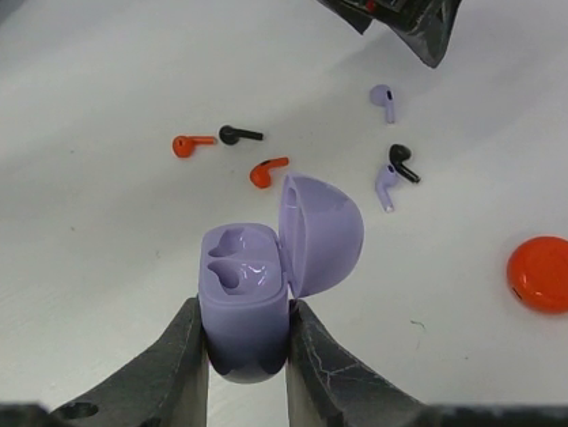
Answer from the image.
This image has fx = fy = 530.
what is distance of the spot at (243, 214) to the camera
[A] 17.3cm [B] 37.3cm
B
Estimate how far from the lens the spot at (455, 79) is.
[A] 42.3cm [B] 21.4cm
A
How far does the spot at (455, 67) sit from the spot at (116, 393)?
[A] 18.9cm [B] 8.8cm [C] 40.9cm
C
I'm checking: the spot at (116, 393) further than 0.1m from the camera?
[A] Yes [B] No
B
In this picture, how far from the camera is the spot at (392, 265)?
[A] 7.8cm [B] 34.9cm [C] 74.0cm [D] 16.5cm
B
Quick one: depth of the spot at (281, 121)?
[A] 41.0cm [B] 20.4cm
A
